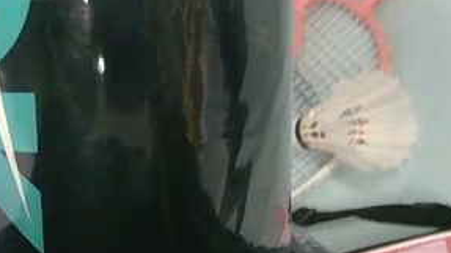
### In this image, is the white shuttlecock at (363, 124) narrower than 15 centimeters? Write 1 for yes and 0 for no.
1

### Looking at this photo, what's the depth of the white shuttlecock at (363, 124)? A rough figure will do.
Approximately 40 centimeters.

